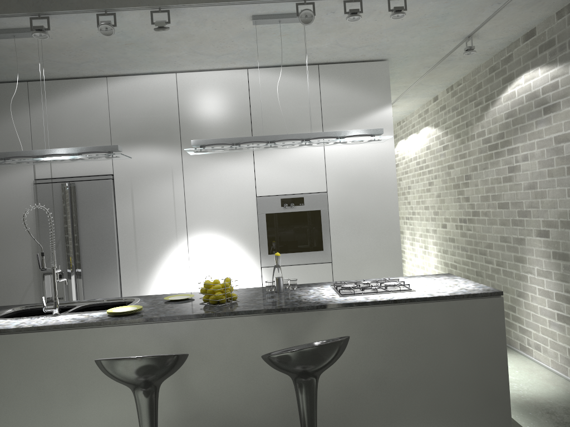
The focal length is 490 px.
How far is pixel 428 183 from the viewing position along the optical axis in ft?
23.9

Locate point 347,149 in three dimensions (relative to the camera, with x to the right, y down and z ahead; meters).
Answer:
(0.62, -0.64, 4.88)

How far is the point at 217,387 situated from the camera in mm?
2951

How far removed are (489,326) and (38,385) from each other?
107 inches

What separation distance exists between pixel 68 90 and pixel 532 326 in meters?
4.97

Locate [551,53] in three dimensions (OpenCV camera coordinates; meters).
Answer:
(2.18, -1.31, 4.03)

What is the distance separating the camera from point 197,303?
332 centimetres

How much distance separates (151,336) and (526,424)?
8.42ft

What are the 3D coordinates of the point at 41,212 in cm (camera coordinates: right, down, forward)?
(-234, -1, 474)

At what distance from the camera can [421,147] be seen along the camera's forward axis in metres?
7.54

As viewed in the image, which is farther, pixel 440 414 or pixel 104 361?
pixel 440 414

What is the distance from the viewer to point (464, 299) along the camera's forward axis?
3.00m

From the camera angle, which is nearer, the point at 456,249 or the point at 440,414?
the point at 440,414

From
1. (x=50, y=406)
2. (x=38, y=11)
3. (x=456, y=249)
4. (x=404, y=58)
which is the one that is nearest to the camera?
(x=50, y=406)

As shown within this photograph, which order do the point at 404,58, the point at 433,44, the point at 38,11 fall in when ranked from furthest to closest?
the point at 404,58 → the point at 433,44 → the point at 38,11

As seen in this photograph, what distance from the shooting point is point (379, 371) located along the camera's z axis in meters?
2.98

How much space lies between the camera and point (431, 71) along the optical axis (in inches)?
216

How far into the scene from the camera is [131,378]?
233 cm

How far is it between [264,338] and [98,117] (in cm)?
301

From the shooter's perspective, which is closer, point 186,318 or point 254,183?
point 186,318

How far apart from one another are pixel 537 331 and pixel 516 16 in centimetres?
277

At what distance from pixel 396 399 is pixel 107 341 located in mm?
1767

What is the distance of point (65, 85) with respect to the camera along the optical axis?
4.79 metres
